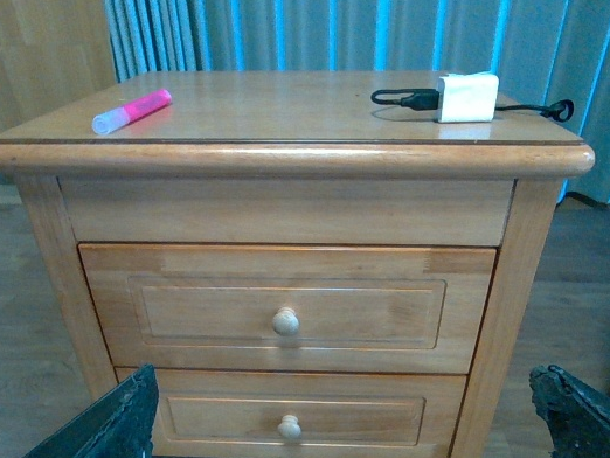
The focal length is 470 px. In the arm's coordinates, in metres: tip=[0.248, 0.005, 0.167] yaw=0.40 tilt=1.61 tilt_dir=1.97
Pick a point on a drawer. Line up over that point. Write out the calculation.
Drawer: pixel (220, 311)
Going straight down, the gripper lands: below the picture
Offset right in the picture ≈ -0.094 m
Offset up in the picture ≈ 0.302 m
Picture right, in the arm's axes = (cos(yaw), sin(yaw)) = (cos(0.40), sin(0.40)) = (0.921, 0.389)
Picture up, in the arm's axes = (-sin(yaw), cos(yaw)) = (-0.389, 0.921)
Move = offset right × picture right + offset up × picture up = -0.094 × (0.921, 0.389) + 0.302 × (-0.389, 0.921) = (-0.204, 0.242) m
New position = tip + move = (0.248, 0.005) + (-0.204, 0.242) = (0.044, 0.247) m
Distance to move = √((-0.204)² + 0.242²) = 0.317 m
Already lined up (within 0.02 m)? 0.317 ≥ 0.02, so no
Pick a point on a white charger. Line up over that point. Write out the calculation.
White charger: pixel (466, 97)
Going straight down, the gripper lands: below the picture
Offset right in the picture ≈ 0.132 m
Offset up in the picture ≈ 0.340 m
Picture right, in the arm's axes = (cos(yaw), sin(yaw)) = (cos(0.40), sin(0.40)) = (0.921, 0.389)
Picture up, in the arm's axes = (-sin(yaw), cos(yaw)) = (-0.389, 0.921)
Move = offset right × picture right + offset up × picture up = 0.132 × (0.921, 0.389) + 0.340 × (-0.389, 0.921) = (-0.011, 0.364) m
New position = tip + move = (0.248, 0.005) + (-0.011, 0.364) = (0.237, 0.369) m
Distance to move = √((-0.011)² + 0.364²) = 0.364 m
Already lined up (within 0.02 m)? 0.364 ≥ 0.02, so no
